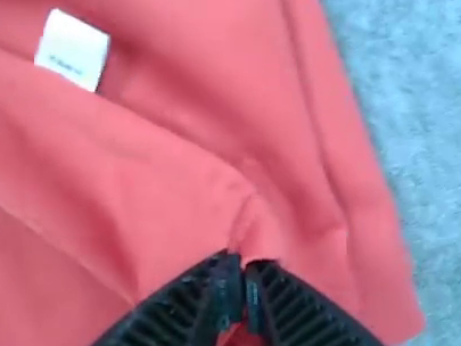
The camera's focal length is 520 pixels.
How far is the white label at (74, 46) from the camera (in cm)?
14.1
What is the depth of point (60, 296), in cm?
14.7
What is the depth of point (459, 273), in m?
0.183
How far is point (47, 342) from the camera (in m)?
0.150
